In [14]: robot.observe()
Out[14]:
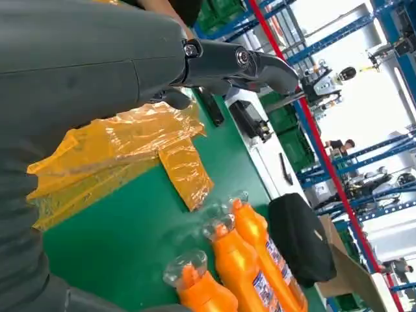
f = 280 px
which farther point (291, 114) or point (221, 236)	Point (291, 114)
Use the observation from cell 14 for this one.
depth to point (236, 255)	0.44 m
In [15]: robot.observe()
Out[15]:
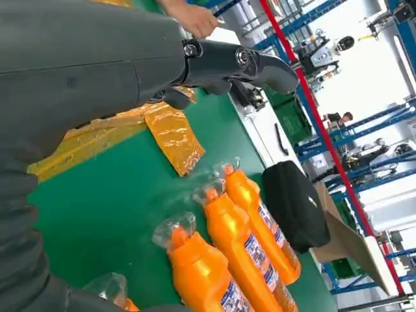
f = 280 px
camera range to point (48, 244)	0.26 m
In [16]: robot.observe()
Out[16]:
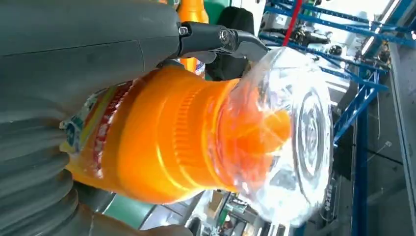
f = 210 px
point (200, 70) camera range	0.53 m
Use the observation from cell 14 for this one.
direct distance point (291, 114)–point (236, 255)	2.07 m
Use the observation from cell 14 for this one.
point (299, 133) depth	2.32 m
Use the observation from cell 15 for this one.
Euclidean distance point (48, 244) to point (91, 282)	0.05 m
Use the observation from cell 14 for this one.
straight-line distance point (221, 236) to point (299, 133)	2.04 m
